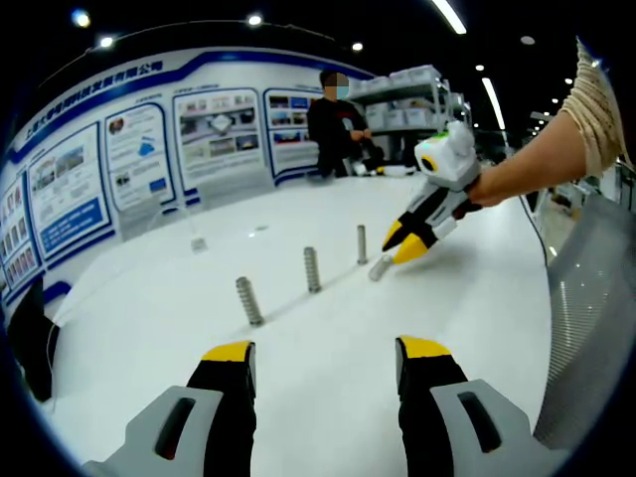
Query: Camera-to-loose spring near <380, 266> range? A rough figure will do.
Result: 274 mm
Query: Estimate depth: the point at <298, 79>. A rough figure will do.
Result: 2064 mm
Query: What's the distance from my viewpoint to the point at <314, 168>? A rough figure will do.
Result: 2598 mm
